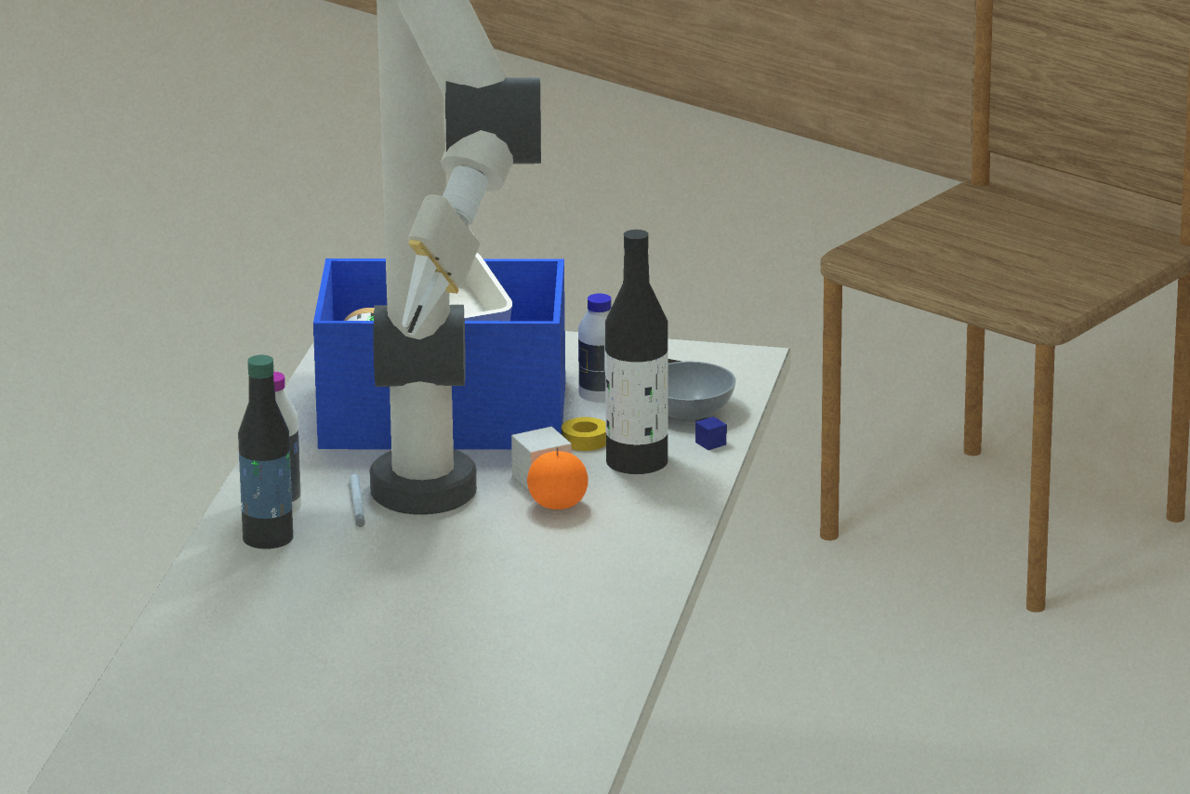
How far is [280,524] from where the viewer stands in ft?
17.66

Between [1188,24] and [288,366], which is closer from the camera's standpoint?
[1188,24]

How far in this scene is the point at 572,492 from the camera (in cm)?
544.5

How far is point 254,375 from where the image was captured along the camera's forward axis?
5313mm

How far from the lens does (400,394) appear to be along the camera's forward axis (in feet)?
17.84

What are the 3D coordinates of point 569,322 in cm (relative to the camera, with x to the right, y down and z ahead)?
(-4.3, -12.6, 772.0)

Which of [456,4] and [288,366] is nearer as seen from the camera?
[456,4]

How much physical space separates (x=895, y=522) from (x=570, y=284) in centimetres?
105.2

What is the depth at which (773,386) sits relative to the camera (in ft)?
19.01

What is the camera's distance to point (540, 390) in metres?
5.59

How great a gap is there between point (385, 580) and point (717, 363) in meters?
0.72

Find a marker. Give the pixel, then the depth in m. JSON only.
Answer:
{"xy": [357, 500], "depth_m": 5.479}

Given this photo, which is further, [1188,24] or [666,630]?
[1188,24]

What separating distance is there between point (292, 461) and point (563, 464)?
0.32 meters

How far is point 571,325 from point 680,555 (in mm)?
2364

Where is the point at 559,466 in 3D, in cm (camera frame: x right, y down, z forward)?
(-4.3, 8.2, 544.3)

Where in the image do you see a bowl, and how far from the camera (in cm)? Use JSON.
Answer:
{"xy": [698, 390], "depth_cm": 575.5}

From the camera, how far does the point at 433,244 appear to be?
5049mm

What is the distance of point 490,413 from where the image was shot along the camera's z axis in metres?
5.61
